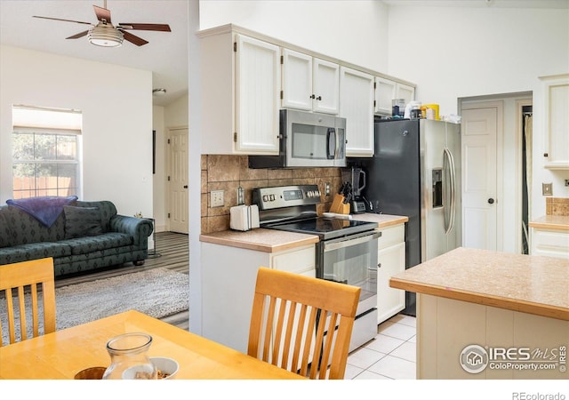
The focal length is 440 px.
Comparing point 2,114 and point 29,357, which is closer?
point 29,357

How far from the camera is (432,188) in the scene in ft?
12.2

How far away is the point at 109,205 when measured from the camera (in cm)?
583

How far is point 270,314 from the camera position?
1.38m

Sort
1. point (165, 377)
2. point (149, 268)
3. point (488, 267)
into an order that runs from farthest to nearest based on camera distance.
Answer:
point (149, 268), point (488, 267), point (165, 377)

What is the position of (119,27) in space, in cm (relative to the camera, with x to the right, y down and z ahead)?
(-134, -140, 354)

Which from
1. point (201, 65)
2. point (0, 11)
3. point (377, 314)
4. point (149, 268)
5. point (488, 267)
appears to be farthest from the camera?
point (149, 268)

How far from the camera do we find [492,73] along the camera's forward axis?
4.27 metres

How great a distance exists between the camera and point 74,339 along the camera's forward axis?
134 cm

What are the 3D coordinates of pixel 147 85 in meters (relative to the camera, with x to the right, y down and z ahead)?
(-2.06, -1.71, 6.55)

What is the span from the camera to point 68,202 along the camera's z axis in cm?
542

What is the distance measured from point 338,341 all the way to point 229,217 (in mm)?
1934

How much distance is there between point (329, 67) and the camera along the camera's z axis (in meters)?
3.35

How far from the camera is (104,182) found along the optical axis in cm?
610

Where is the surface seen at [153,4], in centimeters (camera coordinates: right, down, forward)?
(-143, -213, 477)

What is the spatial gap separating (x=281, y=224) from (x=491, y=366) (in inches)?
73.1

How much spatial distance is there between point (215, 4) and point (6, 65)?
3509 millimetres

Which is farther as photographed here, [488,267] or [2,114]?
[2,114]

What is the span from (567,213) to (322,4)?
9.49 ft

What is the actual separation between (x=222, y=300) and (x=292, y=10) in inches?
98.7

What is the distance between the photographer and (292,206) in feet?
11.2

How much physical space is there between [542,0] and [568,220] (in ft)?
6.29

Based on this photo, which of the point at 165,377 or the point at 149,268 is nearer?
the point at 165,377
